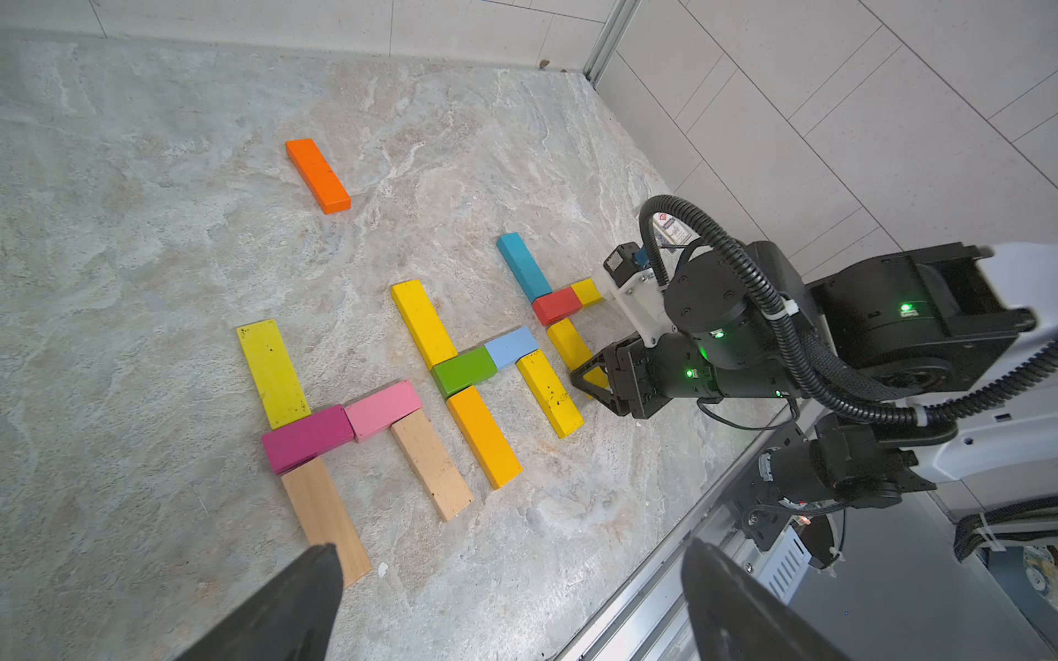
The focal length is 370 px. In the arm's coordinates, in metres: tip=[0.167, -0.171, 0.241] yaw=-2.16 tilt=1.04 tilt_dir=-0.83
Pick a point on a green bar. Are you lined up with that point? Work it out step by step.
Green bar: pixel (464, 370)
Spot straight below the gripper: (399, 567)
Error right in the picture ≈ 0.036 m
Error up in the picture ≈ 0.158 m
Picture right, in the arm's axes = (cos(yaw), sin(yaw)) = (cos(-2.16), sin(-2.16)) = (-0.556, -0.831)
Picture up, in the arm's axes = (-sin(yaw), cos(yaw)) = (0.831, -0.556)
Move = error right * picture right + error up * picture up = 0.036 * (-0.556, -0.831) + 0.158 * (0.831, -0.556) = (0.111, -0.118) m
Target = tip + move = (0.167, -0.171) + (0.111, -0.118) = (0.278, -0.289) m
Length of the move = sqrt(0.111^2 + (-0.118)^2) = 0.162 m
Lined up (within 0.02 m)? 0.162 >= 0.02, so no
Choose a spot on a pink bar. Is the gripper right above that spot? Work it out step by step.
Pink bar: pixel (391, 405)
Spot straight below the gripper: (399, 567)
Error right in the picture ≈ -0.025 m
Error up in the picture ≈ 0.115 m
Picture right, in the arm's axes = (cos(yaw), sin(yaw)) = (cos(-2.16), sin(-2.16)) = (-0.556, -0.831)
Picture up, in the arm's axes = (-sin(yaw), cos(yaw)) = (0.831, -0.556)
Move = error right * picture right + error up * picture up = -0.025 * (-0.556, -0.831) + 0.115 * (0.831, -0.556) = (0.109, -0.043) m
Target = tip + move = (0.167, -0.171) + (0.109, -0.043) = (0.276, -0.214) m
Length of the move = sqrt(0.109^2 + (-0.043)^2) = 0.117 m
Lined up (within 0.02 m)? 0.117 >= 0.02, so no
